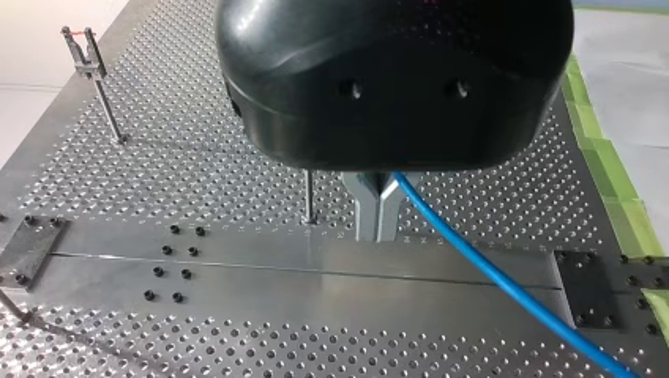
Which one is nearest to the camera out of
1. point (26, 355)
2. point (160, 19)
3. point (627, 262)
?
point (26, 355)

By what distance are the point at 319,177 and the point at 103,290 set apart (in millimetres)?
290

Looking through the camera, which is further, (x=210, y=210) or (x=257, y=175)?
(x=257, y=175)

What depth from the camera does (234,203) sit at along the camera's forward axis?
60.7 cm

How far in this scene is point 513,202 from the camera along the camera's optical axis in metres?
0.62

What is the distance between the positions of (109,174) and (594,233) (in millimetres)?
621

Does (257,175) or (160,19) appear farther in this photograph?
(160,19)

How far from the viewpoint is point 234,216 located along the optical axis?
0.59m

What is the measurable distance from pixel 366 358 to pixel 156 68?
0.60 meters

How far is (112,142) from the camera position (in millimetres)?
679

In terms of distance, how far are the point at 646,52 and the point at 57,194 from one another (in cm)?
101.0

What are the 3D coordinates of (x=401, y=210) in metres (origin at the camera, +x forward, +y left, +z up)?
(0.607, -0.080, -0.014)

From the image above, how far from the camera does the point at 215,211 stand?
0.60 m

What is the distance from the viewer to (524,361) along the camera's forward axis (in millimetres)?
477

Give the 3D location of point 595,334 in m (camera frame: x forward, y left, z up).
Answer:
(0.494, -0.264, -0.139)

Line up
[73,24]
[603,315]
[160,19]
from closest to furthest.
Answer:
1. [603,315]
2. [160,19]
3. [73,24]

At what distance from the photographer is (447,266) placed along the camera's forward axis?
0.55m

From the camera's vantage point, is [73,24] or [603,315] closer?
[603,315]

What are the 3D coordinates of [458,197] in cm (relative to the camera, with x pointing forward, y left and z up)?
(62.4, -15.6, 0.2)

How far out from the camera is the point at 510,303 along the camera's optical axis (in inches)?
20.49

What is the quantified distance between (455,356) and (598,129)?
456 mm

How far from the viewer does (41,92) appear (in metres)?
1.87

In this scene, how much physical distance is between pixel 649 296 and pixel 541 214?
0.15m
